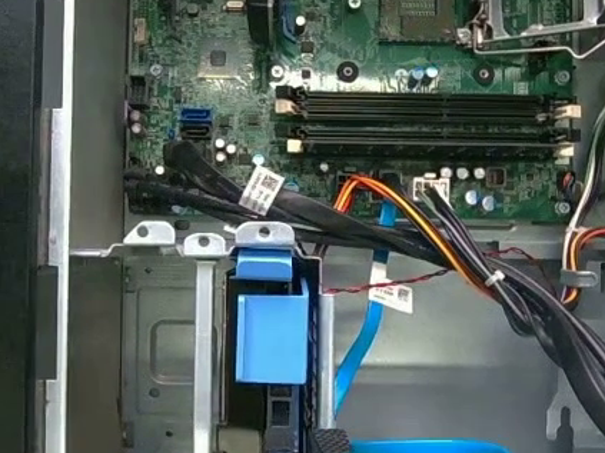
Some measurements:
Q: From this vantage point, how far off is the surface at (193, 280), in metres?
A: 0.322 metres.
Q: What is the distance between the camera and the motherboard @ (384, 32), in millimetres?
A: 320 millimetres.
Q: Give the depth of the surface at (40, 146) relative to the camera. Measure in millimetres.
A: 154 millimetres.
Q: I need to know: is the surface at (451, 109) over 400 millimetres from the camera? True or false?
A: False.
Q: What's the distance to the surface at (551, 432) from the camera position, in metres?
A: 0.274 metres.
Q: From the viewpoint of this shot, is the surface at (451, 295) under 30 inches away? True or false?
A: True.
